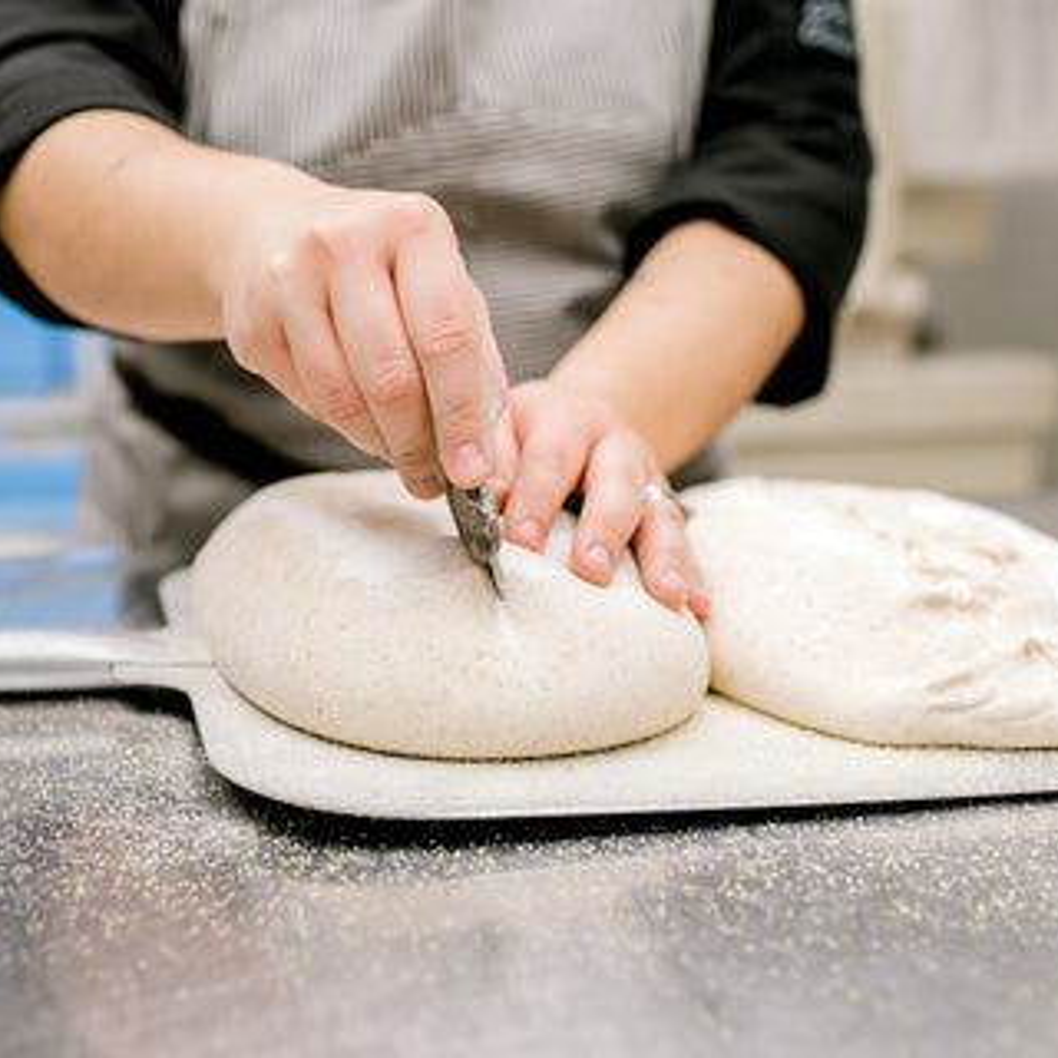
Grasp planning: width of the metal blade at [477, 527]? around 0.7 inches
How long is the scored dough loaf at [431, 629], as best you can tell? around 9.3 inches
